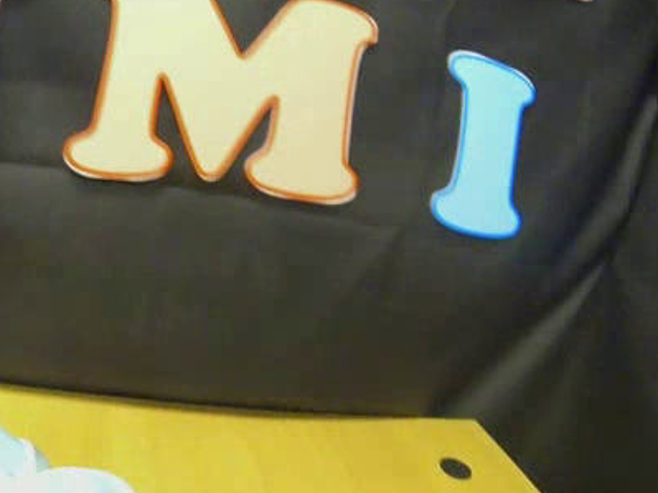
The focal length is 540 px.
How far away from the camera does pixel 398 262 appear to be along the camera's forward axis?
689mm

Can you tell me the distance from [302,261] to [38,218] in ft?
1.027

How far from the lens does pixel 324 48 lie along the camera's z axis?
59.1 centimetres

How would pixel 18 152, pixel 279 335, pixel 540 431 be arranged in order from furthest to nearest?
1. pixel 540 431
2. pixel 279 335
3. pixel 18 152

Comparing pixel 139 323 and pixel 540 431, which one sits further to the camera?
pixel 540 431

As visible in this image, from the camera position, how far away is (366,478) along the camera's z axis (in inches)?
24.44

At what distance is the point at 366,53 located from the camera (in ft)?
2.029

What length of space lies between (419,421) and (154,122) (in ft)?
2.089

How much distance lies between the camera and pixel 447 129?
0.676 metres

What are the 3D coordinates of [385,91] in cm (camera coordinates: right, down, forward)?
(8.1, -21.8, 63.8)

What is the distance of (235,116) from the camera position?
56.7cm

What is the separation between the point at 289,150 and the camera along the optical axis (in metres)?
0.604

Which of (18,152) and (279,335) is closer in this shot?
(18,152)

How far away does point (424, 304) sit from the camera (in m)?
0.728

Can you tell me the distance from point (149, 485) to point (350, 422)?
1.134 ft

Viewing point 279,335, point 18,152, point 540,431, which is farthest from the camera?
point 540,431

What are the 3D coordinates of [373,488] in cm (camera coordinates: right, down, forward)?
(7.4, 33.4, 60.1)

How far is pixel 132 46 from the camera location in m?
0.502

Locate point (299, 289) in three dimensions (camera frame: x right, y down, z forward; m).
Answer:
(-0.036, 0.060, 0.652)

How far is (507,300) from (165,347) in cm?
51.3

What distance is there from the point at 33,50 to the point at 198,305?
0.386 meters

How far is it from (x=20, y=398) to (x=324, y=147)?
1.690ft

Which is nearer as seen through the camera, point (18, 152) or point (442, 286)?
point (18, 152)
